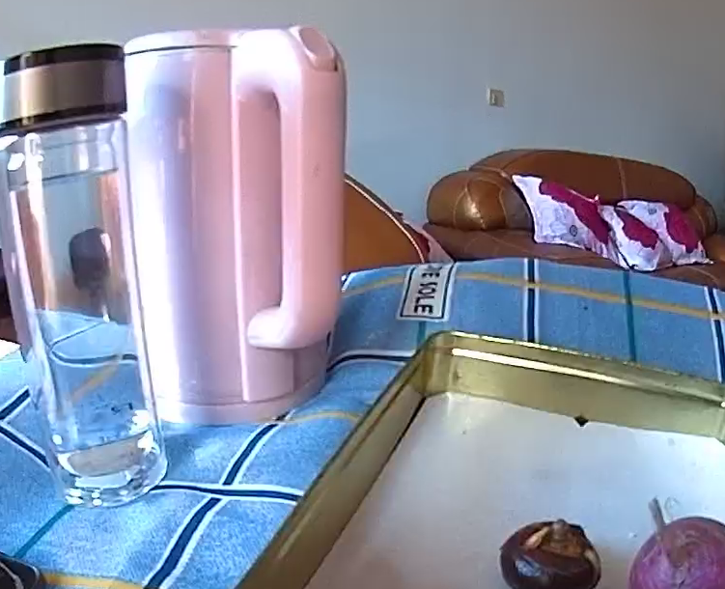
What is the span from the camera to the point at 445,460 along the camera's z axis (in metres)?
0.29

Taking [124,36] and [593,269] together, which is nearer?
[593,269]

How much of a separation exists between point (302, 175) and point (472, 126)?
2.77 metres

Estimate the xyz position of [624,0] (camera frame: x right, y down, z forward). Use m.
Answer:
(1.565, -1.920, 3.088)

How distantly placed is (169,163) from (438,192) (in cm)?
253.0

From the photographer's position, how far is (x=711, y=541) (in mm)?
161

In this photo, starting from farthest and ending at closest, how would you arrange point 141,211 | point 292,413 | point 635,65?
1. point 635,65
2. point 292,413
3. point 141,211

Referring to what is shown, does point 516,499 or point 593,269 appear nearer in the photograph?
point 516,499

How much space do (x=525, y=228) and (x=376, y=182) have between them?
0.70m

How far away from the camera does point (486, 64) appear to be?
9.175 ft

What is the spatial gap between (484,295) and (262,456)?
0.21 m

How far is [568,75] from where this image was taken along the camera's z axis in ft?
9.95

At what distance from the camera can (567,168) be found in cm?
287.1

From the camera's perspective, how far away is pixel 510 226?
2530mm

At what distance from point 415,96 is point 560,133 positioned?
0.93 metres

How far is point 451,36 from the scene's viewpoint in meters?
2.67

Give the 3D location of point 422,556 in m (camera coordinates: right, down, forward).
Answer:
(0.025, 0.105, 0.222)

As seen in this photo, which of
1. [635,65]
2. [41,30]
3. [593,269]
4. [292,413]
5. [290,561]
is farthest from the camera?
[635,65]

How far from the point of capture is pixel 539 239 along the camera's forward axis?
2.38m

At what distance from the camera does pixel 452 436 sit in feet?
1.02

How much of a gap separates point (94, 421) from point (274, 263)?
123mm

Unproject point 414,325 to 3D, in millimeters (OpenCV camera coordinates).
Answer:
(36, 22, 413)

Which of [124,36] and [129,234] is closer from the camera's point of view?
[129,234]
